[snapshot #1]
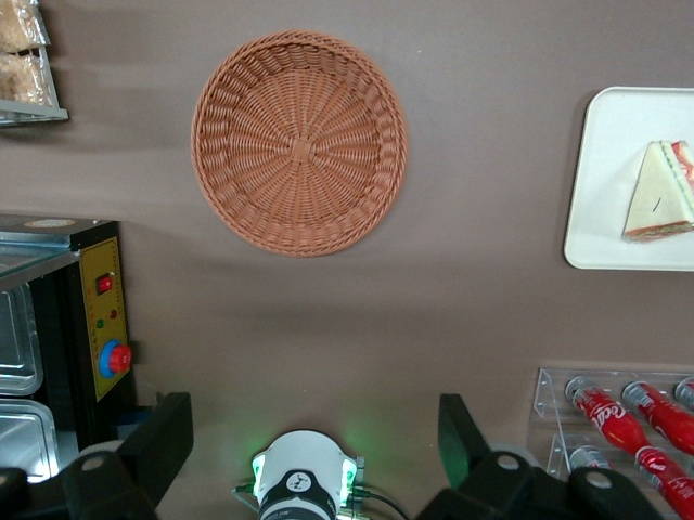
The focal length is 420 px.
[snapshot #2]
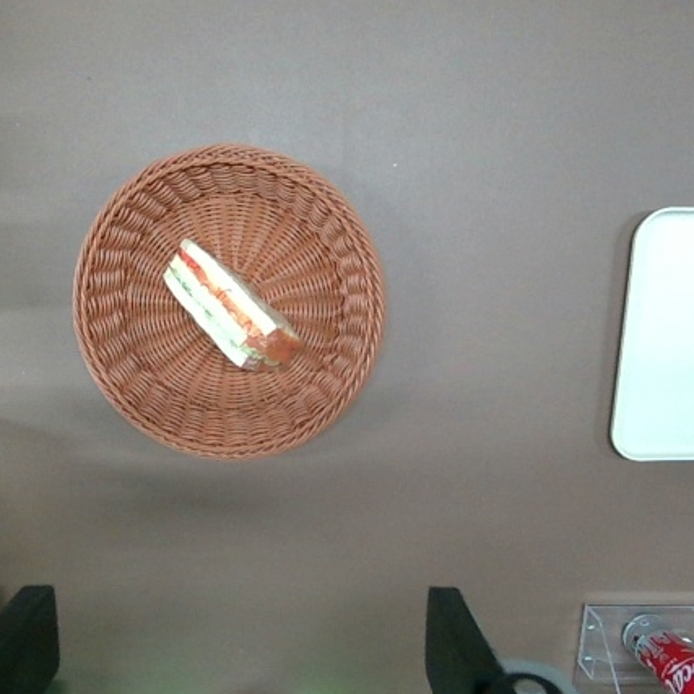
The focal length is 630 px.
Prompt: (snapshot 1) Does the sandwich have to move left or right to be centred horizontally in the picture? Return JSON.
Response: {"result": "left"}

